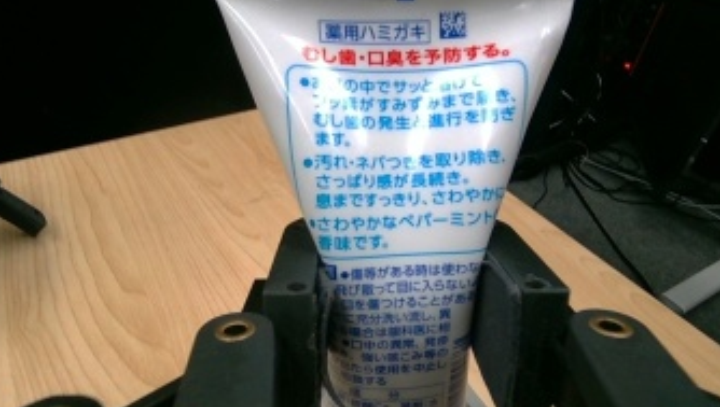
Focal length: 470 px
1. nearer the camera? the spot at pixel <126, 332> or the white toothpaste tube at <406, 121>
the white toothpaste tube at <406, 121>
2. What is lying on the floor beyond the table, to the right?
Some dark cables.
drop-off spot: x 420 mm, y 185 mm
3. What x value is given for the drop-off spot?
The x value for the drop-off spot is 420 mm.
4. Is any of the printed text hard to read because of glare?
Yes, near the top lines.
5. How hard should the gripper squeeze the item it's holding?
Gently, so nothing squirts out.
